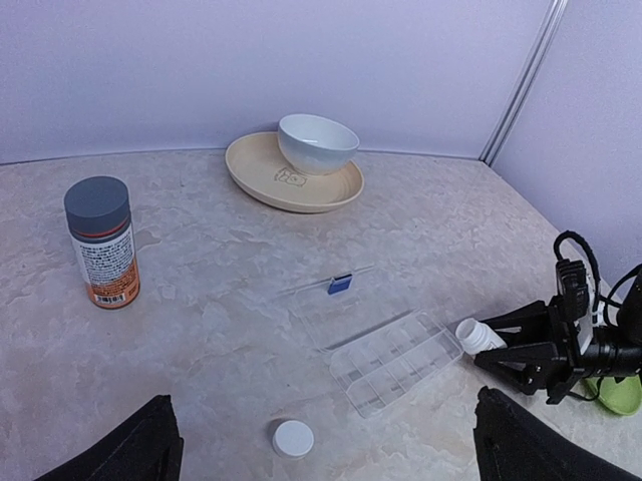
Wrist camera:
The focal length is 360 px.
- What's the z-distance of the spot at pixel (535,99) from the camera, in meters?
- 0.736 m
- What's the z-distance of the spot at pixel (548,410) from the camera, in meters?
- 0.303 m
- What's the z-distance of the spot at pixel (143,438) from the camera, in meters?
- 0.073 m
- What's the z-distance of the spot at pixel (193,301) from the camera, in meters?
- 0.309 m
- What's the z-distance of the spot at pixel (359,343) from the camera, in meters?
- 0.324 m
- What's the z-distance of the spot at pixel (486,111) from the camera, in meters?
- 0.761 m
